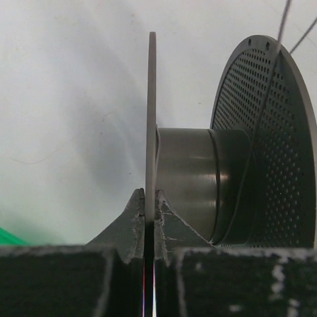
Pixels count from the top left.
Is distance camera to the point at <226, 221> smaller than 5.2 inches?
No.
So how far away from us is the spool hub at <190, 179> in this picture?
6.3 inches.
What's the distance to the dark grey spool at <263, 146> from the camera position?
5.8 inches.
